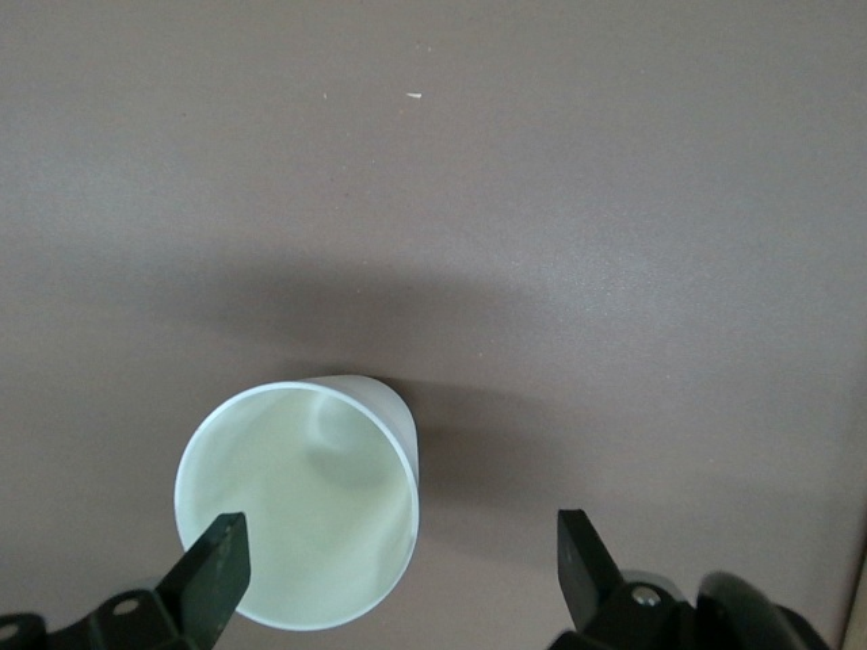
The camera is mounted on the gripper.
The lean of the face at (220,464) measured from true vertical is 11°.
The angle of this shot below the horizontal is 83°.
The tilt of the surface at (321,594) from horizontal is 82°.
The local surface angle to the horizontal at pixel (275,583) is 79°.
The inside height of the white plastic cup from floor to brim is 0.079 m.
